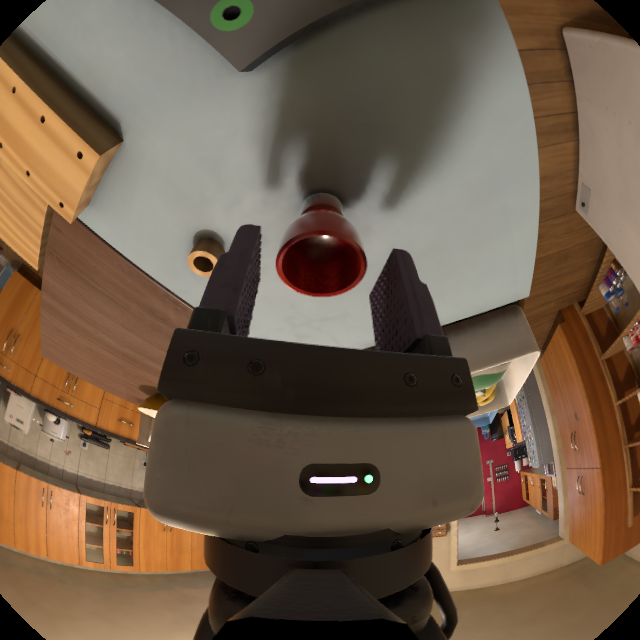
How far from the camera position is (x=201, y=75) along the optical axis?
3.12 inches

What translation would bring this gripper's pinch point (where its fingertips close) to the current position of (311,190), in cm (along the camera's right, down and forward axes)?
(-0.6, -5.3, 1.8)

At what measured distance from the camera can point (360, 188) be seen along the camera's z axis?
144 mm

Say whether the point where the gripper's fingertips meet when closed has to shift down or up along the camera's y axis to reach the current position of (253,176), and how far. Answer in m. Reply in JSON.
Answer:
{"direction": "up", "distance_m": 0.060}

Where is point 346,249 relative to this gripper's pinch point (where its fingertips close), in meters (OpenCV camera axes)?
(0.014, -0.012, 0.016)

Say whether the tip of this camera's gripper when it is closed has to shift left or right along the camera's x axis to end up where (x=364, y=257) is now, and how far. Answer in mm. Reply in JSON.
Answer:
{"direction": "right", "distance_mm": 20}

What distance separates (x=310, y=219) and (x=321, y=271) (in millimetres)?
42

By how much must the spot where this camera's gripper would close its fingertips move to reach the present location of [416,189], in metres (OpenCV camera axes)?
(0.062, -0.056, 0.013)

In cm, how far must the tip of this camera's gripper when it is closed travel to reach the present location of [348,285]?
1.9

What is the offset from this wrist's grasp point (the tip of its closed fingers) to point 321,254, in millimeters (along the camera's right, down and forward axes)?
(0, -11, 23)

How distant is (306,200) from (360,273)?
6.2 cm

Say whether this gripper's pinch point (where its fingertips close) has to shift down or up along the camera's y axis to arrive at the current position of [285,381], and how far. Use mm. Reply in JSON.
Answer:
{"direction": "down", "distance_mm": 44}

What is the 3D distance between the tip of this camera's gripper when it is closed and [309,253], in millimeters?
26

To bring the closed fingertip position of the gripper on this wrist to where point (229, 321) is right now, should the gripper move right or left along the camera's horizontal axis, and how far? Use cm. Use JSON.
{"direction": "left", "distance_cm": 3.1}

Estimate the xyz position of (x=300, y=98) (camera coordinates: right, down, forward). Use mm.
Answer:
(-10, -116, 98)

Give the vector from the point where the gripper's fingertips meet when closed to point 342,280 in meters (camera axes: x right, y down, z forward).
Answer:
(0.012, 0.007, 0.014)

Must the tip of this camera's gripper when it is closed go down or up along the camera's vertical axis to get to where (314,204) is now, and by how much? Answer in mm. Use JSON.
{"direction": "up", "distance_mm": 39}

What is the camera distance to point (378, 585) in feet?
0.098

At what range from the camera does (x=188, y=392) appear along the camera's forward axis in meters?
0.055

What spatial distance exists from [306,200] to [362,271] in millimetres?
63
